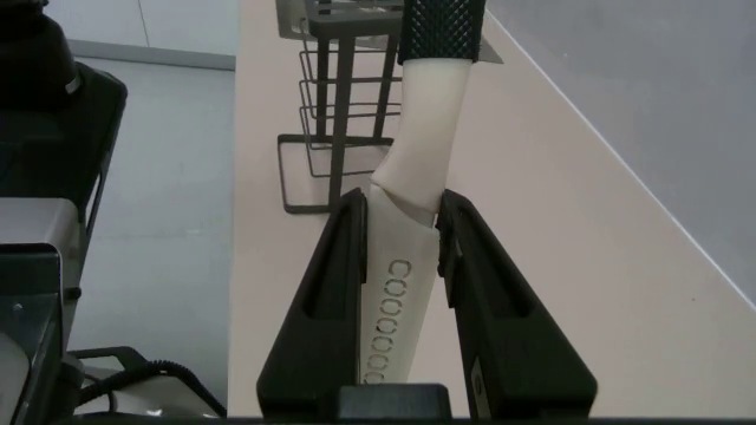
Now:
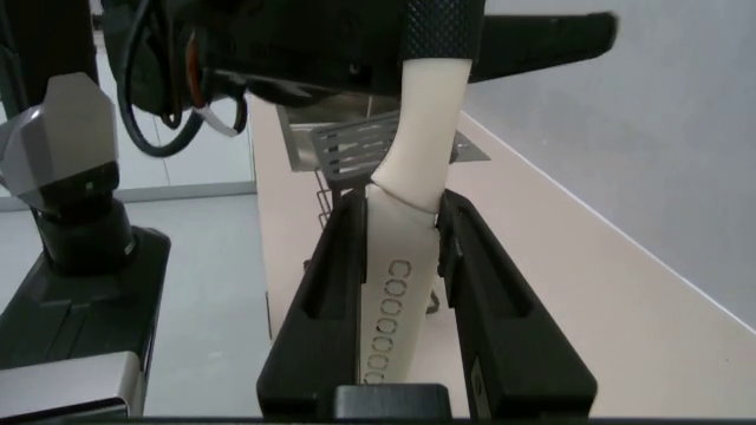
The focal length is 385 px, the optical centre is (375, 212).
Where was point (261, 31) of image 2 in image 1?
out of view
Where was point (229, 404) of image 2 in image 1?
[197, 278]
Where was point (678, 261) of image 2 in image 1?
[675, 202]
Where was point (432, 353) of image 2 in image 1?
hidden
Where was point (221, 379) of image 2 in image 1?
[190, 254]
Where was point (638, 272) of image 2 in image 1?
[632, 205]
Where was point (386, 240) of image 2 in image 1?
moved
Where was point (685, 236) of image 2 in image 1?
[689, 178]
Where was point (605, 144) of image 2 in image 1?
[633, 66]
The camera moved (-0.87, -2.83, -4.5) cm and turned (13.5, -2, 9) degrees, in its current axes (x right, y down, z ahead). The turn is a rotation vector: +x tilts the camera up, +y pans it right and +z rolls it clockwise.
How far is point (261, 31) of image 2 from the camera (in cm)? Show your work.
In image 1: out of view, so can't triangulate
Estimated depth ≈ 13.7 cm
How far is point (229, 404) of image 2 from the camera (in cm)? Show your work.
In image 1: (197, 278)
Lens distortion: small
Without the rotation = (197, 278) rotated by (-13.5, 2, -9) degrees = (220, 404)
Parallax in x = 220 - 229 = -9 px, too small to triangulate
Estimated depth ≈ 109.0 cm
